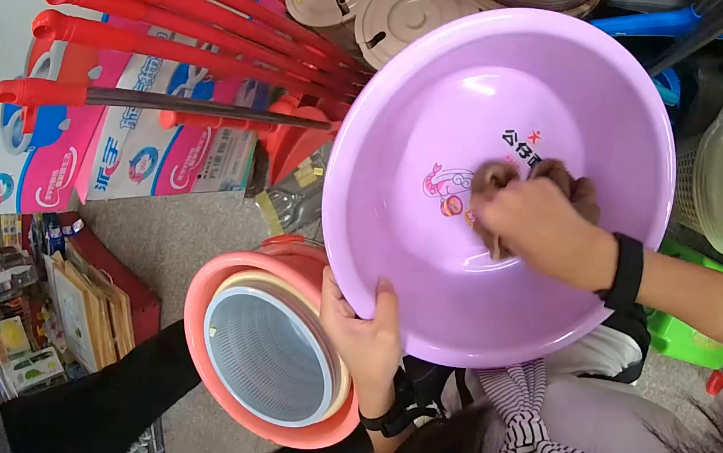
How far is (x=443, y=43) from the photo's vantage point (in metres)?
0.21

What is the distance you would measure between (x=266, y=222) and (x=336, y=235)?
2.266ft

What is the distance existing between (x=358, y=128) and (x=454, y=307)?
0.22 m

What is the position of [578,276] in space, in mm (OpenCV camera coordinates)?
(167, 42, 241)

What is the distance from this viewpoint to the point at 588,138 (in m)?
0.33

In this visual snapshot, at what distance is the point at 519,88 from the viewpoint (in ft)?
1.04

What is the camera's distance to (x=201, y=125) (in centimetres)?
65.3

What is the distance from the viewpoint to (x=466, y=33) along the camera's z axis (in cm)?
20.7

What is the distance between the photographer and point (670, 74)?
493mm

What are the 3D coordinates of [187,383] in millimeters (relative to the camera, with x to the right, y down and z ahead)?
(-396, 341, 665)

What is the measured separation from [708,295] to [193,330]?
2.322 ft

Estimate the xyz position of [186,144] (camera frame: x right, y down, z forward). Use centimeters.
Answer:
(-36.6, -15.9, 65.8)

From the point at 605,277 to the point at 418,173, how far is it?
212 mm

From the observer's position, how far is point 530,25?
19.7 centimetres

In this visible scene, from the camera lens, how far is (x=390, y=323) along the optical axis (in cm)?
28.3

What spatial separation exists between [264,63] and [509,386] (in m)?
0.51

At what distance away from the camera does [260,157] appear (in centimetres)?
96.1
